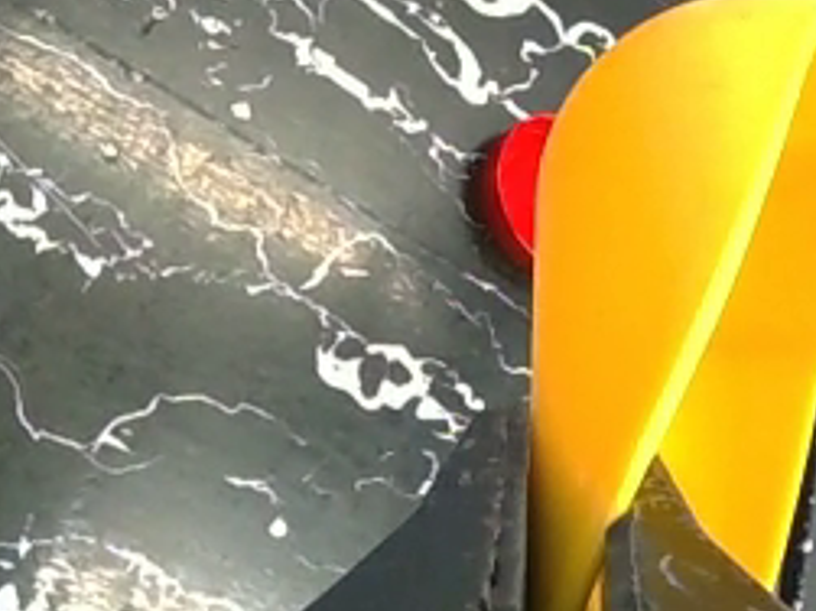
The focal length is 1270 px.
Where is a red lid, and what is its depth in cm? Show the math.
Position in the image: (508, 173)
Edge pixels: (500, 249), (519, 123)
Size in the image = √((519 - 500)² + (249 - 123)²) = 127 px
Actual size ≈ 5.0 cm
Depth = focal length × actual size / size in the image = 1270 × 5.0 / 127 = 50.0 cm
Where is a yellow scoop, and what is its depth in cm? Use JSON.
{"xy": [733, 157], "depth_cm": 13.3}
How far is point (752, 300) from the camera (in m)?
0.191
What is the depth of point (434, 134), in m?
0.472
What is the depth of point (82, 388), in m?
0.362
